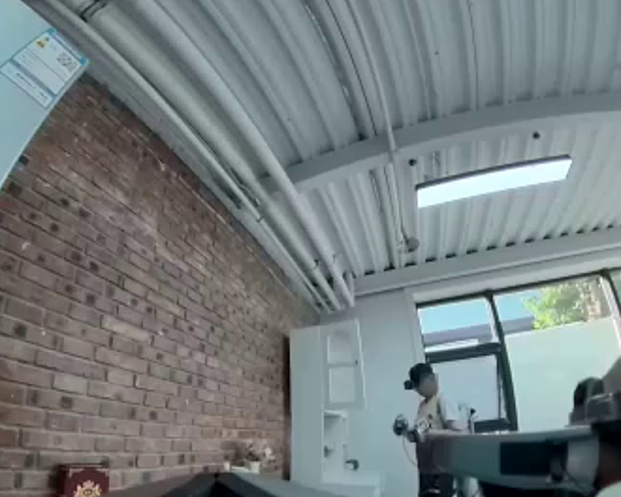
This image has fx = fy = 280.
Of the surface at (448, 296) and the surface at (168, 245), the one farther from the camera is the surface at (448, 296).
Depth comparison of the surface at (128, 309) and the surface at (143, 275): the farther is the surface at (143, 275).
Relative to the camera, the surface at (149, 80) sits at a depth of 1.130 metres.
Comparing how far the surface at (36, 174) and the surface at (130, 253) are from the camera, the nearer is the surface at (36, 174).
